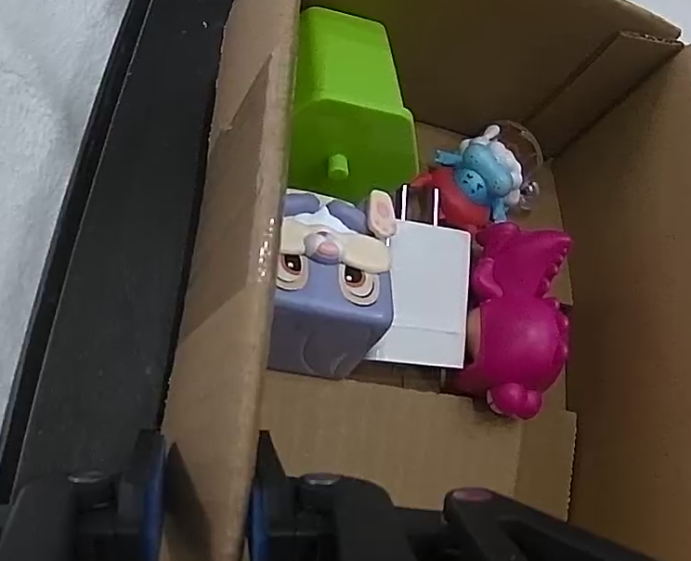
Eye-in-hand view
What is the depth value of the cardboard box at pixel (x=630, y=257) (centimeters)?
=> Depth: 22.8 cm.
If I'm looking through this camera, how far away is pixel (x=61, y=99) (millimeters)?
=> Maybe 217 mm.
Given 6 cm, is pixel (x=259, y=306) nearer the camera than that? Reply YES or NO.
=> NO
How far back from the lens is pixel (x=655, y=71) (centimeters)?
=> Depth: 22.6 cm.
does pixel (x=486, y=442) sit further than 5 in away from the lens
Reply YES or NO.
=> YES
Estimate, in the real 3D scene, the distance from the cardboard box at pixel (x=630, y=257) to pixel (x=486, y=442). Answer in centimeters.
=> That's roughly 8.0 cm.
